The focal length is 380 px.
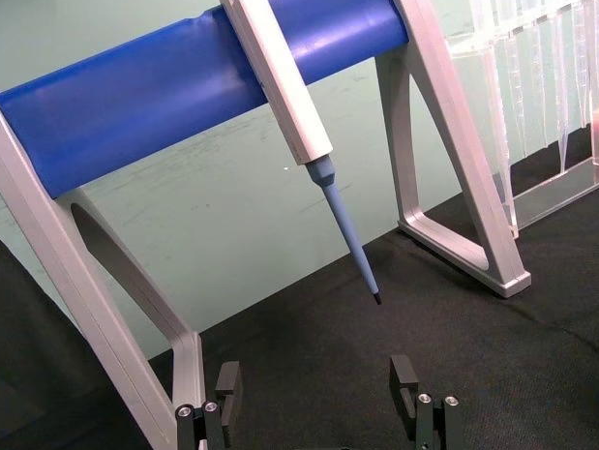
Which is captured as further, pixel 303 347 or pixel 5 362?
pixel 5 362

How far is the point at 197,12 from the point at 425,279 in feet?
1.710

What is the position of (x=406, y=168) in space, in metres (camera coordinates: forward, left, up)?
(0.387, -0.109, 0.057)

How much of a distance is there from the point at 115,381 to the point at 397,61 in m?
0.312

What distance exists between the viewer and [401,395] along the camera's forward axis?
150 millimetres

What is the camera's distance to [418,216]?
0.426 m

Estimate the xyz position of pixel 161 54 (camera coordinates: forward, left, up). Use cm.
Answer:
(23.7, 8.7, 10.7)

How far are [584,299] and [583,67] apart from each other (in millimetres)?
296

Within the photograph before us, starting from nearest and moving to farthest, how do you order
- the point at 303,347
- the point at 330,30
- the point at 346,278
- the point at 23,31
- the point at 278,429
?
the point at 330,30, the point at 278,429, the point at 303,347, the point at 346,278, the point at 23,31

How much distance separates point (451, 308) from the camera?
1.023 feet

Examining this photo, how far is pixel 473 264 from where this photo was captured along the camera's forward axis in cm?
32.7

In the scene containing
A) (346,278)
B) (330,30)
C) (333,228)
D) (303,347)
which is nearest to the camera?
(330,30)

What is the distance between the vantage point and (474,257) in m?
0.333

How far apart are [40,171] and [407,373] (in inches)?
9.36

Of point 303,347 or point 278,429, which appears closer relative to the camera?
point 278,429

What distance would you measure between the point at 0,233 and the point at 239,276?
38.6cm

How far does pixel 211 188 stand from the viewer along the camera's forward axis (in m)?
0.666

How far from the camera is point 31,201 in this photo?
227mm

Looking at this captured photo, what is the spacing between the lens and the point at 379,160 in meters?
0.767

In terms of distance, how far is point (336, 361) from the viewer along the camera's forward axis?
0.311 m

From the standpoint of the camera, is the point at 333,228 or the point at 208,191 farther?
the point at 333,228

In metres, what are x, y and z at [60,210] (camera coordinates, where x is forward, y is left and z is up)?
(0.240, 0.152, 0.009)

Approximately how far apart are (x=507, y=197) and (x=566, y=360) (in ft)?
0.513
